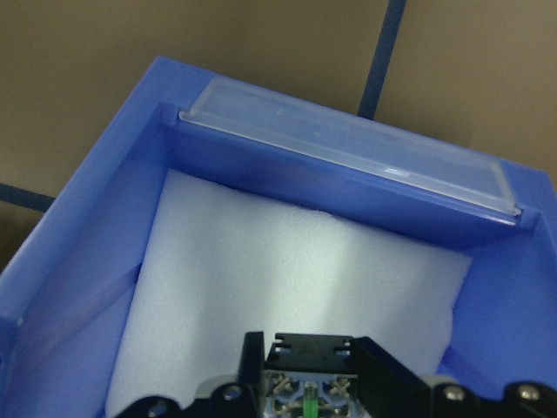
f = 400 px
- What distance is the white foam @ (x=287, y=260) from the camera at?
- 8.5 in
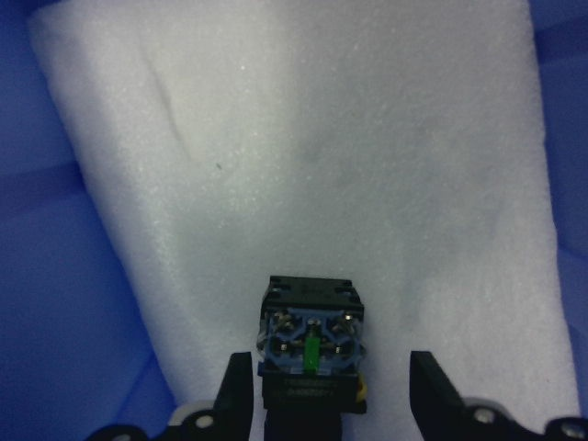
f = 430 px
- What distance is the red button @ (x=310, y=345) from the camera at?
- 6.0 in
